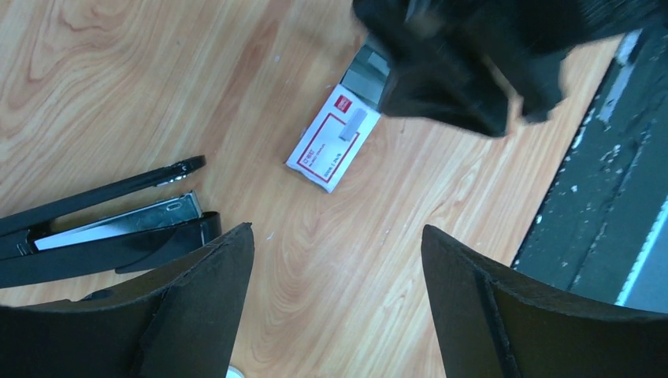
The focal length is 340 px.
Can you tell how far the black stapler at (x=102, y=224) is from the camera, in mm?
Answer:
205 mm.
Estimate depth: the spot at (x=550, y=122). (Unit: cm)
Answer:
29.1 cm.
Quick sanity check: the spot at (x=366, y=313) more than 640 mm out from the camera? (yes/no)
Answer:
No.
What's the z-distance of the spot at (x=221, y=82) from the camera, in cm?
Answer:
23.2 cm.
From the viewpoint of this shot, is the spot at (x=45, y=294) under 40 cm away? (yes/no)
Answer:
Yes.
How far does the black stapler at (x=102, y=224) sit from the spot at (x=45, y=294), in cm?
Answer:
7.1 cm.
